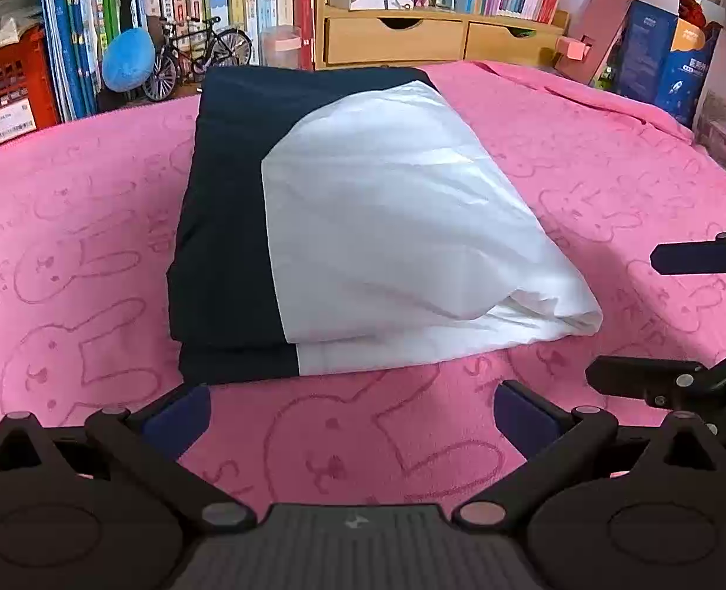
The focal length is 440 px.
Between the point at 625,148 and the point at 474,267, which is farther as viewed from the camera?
the point at 625,148

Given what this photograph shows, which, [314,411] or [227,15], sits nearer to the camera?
[314,411]

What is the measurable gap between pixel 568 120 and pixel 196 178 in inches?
19.27

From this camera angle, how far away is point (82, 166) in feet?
1.144

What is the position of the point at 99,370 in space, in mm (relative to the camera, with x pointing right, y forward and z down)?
(-138, 200, 41)

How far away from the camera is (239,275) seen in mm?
195

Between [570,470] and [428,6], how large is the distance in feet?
2.437

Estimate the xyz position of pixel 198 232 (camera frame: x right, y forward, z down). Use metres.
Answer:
(-0.080, 0.202, -0.030)

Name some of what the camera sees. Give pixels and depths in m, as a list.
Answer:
- small model bicycle [197, 51]: 0.484 m
- folded navy-and-white garment [357, 226]: 0.209 m
- pink rabbit-print cloth [33, 263]: 0.251 m

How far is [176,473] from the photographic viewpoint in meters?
0.068

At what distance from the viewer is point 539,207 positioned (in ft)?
1.135

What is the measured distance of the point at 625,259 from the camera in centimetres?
30.5

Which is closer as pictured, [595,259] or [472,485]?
[472,485]

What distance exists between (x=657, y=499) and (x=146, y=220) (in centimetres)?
32.5

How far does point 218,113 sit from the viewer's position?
272mm

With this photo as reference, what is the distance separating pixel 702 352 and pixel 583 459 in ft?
0.845

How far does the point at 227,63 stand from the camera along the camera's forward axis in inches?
20.17

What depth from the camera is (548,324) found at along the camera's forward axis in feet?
0.733
